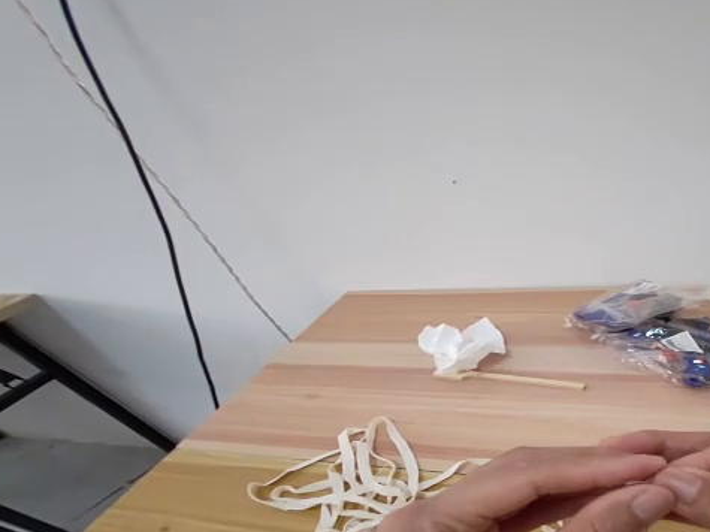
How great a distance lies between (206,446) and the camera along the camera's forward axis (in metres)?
0.527

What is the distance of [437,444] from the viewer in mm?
408

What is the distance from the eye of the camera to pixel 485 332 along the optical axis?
1.835 feet

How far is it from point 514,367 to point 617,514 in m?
0.407

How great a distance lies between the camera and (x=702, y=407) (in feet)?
1.119

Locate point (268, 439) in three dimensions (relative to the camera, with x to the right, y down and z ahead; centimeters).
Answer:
(-9.4, 23.5, 50.5)

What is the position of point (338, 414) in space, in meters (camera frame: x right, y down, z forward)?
(-0.025, 0.206, 0.507)

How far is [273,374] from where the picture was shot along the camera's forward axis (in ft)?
2.154

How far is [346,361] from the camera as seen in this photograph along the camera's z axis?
0.625m

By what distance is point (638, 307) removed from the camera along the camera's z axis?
444mm

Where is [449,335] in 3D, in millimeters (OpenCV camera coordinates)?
(101, 101, 547)

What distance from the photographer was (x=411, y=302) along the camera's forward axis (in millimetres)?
738

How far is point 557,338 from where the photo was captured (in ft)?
1.719
